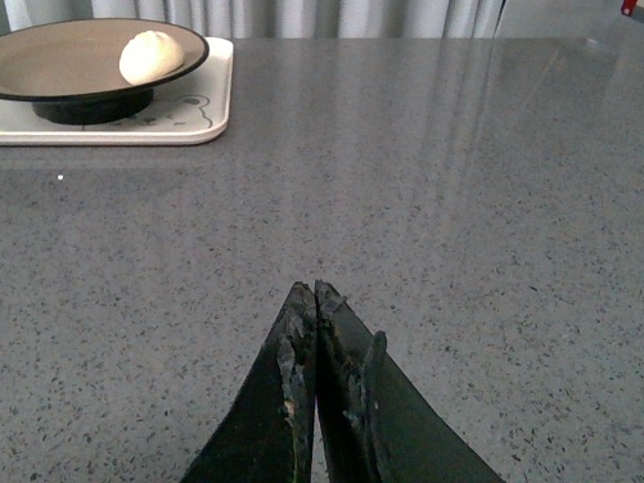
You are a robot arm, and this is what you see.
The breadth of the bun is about 5.8 cm.
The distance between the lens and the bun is 45.1 cm.
